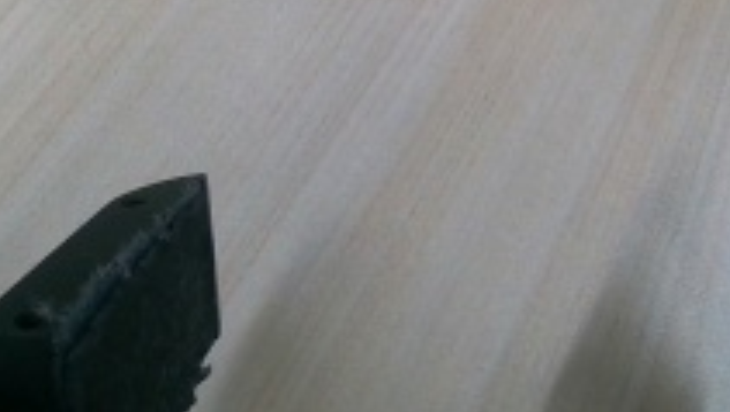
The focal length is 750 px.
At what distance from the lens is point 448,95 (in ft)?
0.43

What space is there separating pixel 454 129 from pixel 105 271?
2.82 inches

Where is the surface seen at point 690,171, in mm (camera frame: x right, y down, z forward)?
(56, -6, 125)

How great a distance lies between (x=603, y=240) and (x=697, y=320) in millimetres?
19

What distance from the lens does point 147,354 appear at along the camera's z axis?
76mm

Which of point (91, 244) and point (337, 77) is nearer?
point (91, 244)

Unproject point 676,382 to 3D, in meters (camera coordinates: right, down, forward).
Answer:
(0.048, 0.027, 0.112)

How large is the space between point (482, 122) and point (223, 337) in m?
0.06

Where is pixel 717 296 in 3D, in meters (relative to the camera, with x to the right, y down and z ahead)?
(0.057, 0.015, 0.117)

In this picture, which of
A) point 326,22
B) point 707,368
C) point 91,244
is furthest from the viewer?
point 326,22

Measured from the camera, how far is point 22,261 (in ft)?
0.40

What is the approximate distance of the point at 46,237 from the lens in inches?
4.81

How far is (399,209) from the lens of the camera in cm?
12.3

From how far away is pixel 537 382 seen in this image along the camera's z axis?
113mm

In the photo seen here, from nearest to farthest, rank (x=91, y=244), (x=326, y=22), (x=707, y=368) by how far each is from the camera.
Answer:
(x=91, y=244) → (x=707, y=368) → (x=326, y=22)

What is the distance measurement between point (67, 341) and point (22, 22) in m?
0.09

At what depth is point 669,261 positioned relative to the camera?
11.9cm

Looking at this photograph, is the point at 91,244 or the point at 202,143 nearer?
the point at 91,244

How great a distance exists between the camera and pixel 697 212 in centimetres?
12.2

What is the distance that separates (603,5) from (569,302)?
0.06 metres

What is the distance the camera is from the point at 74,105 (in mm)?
130

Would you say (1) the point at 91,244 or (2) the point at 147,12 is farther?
(2) the point at 147,12

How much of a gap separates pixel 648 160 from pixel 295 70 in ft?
0.21
